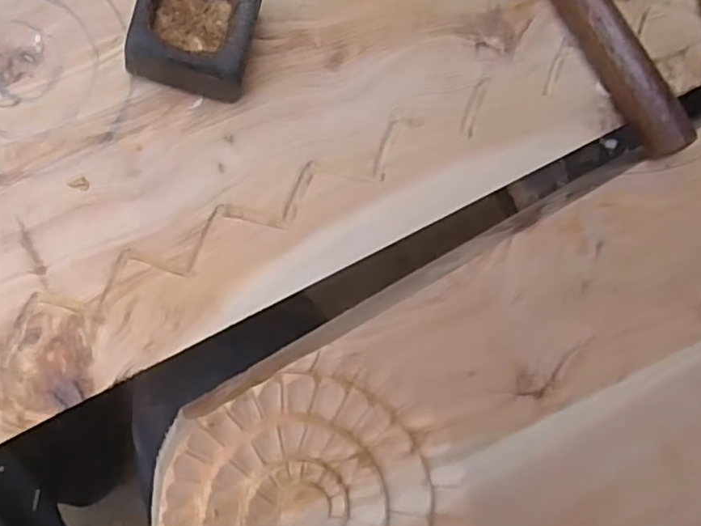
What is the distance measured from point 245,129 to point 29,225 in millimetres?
98

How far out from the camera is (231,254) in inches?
10.13

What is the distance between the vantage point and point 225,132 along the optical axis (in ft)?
0.861

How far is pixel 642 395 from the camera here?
30.7 centimetres

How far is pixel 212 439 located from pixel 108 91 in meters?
0.150

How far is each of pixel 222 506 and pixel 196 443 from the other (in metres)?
0.027

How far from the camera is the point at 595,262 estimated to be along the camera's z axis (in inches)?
11.95

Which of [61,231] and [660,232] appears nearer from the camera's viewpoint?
[61,231]

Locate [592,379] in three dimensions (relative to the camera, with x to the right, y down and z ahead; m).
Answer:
(0.095, 0.048, 0.299)

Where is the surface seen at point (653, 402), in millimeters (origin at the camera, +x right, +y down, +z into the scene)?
(121, 58, 309)

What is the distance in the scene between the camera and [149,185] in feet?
0.819

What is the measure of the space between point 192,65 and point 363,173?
86 millimetres

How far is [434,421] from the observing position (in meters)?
0.277

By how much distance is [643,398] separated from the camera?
1.009 ft

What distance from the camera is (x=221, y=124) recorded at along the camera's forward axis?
0.262 meters

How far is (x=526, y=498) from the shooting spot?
11.39 inches

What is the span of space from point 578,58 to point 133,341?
231 mm

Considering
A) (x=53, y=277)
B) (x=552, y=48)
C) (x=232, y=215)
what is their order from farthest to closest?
(x=552, y=48)
(x=232, y=215)
(x=53, y=277)

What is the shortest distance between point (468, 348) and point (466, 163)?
0.258ft

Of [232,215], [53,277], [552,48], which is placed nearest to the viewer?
[53,277]

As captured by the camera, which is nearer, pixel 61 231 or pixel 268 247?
pixel 61 231

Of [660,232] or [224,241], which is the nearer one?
[224,241]

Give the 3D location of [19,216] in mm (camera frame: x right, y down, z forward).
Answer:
(-133, -19, 233)
